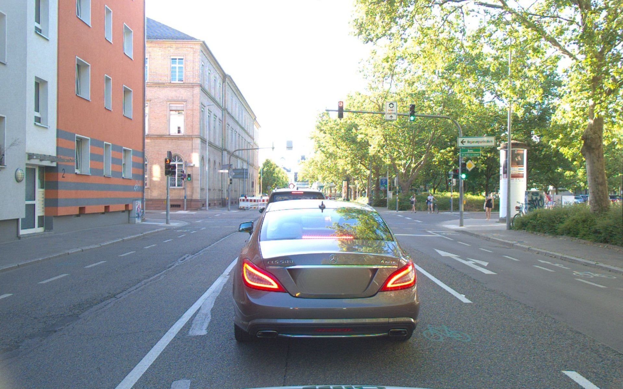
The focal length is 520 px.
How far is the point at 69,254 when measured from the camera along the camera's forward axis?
13534mm

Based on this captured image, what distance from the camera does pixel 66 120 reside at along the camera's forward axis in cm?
1838

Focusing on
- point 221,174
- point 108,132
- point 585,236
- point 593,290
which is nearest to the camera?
point 593,290

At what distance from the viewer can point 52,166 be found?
688 inches

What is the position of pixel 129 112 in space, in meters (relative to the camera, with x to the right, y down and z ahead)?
(-9.10, -3.66, 25.43)

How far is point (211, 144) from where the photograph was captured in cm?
4930

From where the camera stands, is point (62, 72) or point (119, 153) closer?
point (62, 72)

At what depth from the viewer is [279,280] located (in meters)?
4.57

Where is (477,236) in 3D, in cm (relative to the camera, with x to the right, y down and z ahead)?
(645, 173, 2097)

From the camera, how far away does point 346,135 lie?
2592 inches

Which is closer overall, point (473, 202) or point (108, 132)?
point (108, 132)

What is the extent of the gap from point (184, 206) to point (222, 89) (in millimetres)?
16675

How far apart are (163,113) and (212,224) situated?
20952 mm

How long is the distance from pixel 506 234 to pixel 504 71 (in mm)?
6540

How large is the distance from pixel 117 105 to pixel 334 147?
51435mm

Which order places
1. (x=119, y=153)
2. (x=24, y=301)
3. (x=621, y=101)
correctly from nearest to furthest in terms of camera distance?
(x=24, y=301)
(x=621, y=101)
(x=119, y=153)

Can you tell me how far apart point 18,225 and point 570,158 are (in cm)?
1986

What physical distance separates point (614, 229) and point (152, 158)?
36761 millimetres

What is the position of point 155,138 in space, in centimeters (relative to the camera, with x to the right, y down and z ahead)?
(-1358, -426, 4405)

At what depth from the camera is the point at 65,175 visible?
18.3 m

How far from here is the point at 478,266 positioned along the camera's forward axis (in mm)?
11693

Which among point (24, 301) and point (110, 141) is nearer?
point (24, 301)

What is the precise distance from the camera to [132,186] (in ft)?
83.7
